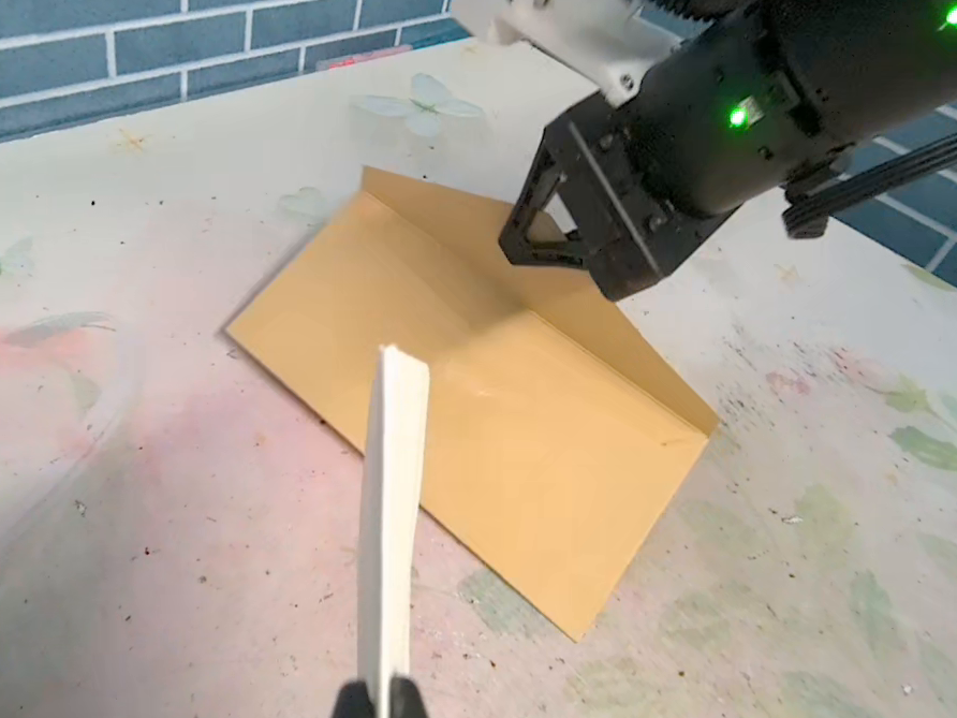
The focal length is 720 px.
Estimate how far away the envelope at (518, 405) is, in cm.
36.7
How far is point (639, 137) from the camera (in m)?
0.27
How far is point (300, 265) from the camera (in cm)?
41.1
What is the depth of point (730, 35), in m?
0.24
